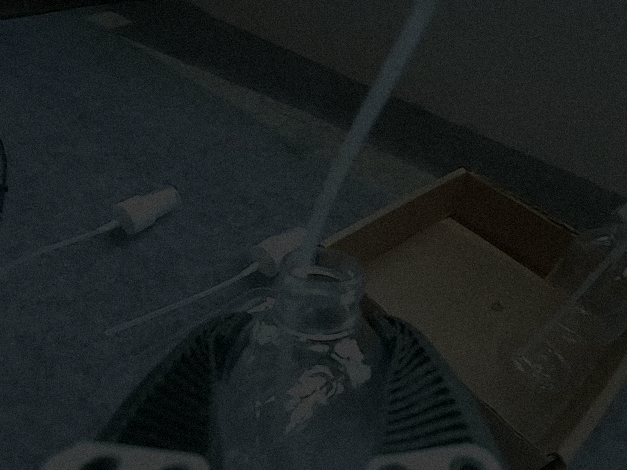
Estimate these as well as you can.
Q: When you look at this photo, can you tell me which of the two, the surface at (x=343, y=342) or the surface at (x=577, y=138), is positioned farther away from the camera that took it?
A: the surface at (x=577, y=138)
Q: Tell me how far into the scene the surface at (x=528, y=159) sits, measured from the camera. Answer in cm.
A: 43.8 centimeters
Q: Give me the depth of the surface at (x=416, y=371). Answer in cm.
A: 9.7 centimeters
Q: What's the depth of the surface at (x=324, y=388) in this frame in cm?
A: 11.5 centimeters
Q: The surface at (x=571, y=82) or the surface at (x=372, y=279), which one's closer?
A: the surface at (x=372, y=279)
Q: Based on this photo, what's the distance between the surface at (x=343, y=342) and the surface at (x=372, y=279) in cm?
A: 17.6 centimeters
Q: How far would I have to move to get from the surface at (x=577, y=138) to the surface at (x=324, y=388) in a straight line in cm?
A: 40.0 centimeters
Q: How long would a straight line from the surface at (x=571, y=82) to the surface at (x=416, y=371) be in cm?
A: 39.6 centimeters
